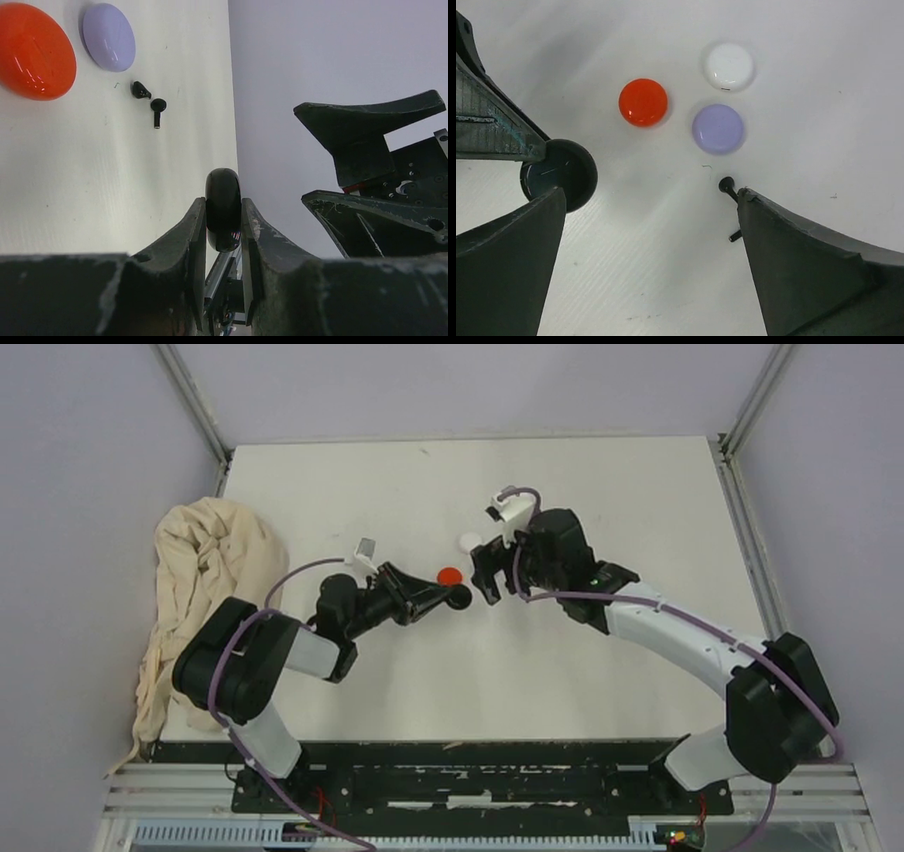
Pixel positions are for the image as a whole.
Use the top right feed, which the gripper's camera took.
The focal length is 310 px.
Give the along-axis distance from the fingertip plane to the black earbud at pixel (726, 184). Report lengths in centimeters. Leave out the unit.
8.6
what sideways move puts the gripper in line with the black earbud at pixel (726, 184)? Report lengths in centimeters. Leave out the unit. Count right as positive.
7.1
